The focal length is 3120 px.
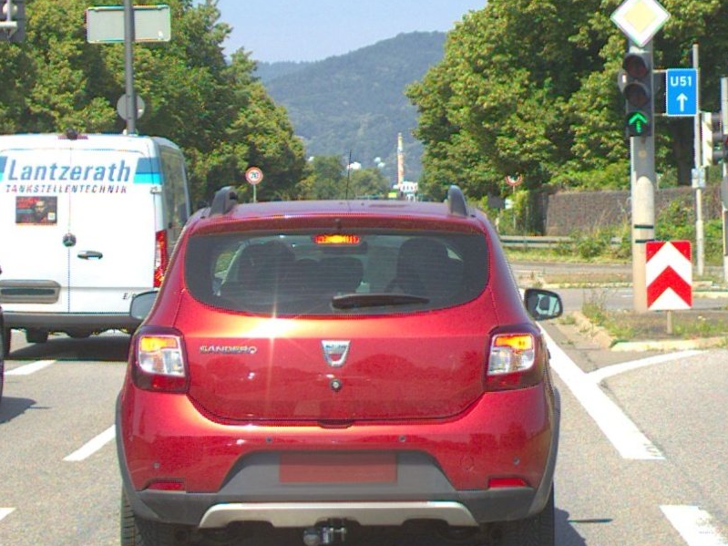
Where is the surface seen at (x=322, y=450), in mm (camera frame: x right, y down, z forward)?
(-153, 664, 11739)

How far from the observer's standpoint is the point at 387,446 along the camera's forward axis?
11955 millimetres

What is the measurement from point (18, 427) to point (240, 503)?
9990 mm

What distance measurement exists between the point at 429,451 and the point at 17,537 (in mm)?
3467

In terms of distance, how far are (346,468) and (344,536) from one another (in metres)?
0.26

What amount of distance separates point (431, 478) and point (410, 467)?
32 cm

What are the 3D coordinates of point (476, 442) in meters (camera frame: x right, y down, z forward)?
(0.42, 0.63, 11.74)

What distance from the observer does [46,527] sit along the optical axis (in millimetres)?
15019

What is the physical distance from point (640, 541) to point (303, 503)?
2.85 metres

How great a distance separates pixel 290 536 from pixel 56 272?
18.7m

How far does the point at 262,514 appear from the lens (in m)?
11.7

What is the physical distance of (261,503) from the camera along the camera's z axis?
1176 centimetres

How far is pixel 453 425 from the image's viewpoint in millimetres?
11816

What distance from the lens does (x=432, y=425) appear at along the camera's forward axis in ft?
38.7

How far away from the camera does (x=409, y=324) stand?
11827mm

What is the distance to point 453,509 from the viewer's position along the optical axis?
38.6 feet

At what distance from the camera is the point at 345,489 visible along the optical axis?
1187 centimetres

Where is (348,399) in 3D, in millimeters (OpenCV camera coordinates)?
(-58, 473, 11754)
